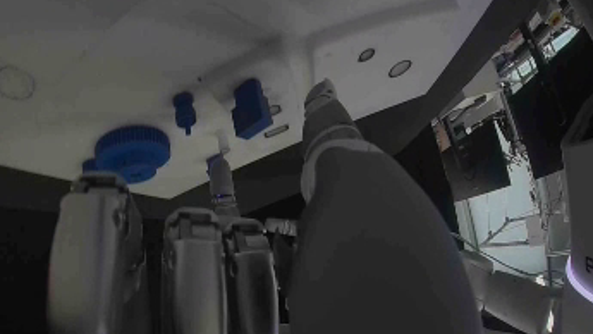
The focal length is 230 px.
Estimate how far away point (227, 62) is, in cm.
12.8
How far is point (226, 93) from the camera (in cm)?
14.4
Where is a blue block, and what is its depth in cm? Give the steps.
Pixel: (251, 116)
Edges: (232, 112), (268, 105)
Size in the image = √((268 − 232)² + (112 − 105)²) = 37 px
True size ≈ 2.2 cm
Distance = focal length × true size / size in the image = 230 × 2.2 / 37 = 13.7 cm
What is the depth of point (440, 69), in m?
0.201
